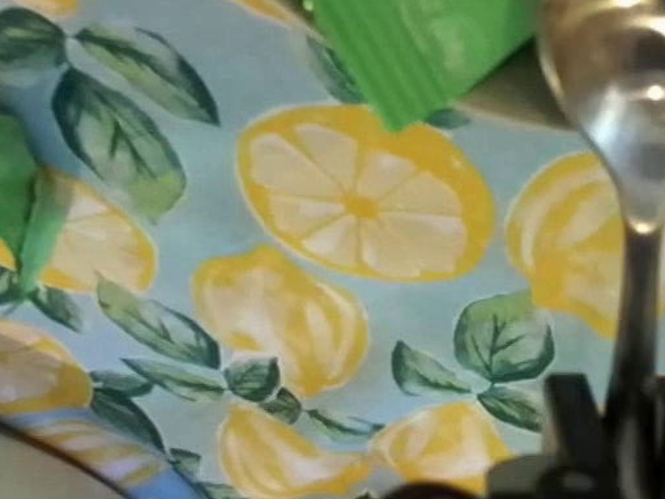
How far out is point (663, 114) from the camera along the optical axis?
0.143 meters

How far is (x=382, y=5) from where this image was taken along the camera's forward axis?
0.154 meters

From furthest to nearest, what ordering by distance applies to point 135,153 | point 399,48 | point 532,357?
point 532,357 → point 135,153 → point 399,48

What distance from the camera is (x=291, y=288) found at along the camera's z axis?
0.340 meters

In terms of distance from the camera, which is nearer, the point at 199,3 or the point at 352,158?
the point at 199,3

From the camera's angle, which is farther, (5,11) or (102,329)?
(102,329)

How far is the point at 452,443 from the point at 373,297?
10.1 centimetres

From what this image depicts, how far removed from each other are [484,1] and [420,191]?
0.439 feet

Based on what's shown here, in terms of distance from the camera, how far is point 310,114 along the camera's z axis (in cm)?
27.3

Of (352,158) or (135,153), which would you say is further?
(135,153)

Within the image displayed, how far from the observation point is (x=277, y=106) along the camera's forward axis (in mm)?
274

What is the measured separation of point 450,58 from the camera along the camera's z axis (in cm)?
15.8

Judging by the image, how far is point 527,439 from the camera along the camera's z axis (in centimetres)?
37.2

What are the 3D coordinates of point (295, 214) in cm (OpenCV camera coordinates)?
(-1.1, -1.1, 30.7)

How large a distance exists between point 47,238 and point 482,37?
207 millimetres

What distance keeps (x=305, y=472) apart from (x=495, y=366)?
0.129 meters

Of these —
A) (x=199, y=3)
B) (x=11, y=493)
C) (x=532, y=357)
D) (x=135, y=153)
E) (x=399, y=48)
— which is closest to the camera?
(x=399, y=48)

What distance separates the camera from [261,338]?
374 millimetres

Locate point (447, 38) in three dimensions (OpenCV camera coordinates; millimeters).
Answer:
(19, -34, 156)

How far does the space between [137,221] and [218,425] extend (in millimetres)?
129

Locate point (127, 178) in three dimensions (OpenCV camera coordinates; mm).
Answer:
(-64, -22, 318)

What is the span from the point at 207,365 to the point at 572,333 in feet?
0.517

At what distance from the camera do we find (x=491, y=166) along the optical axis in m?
0.268
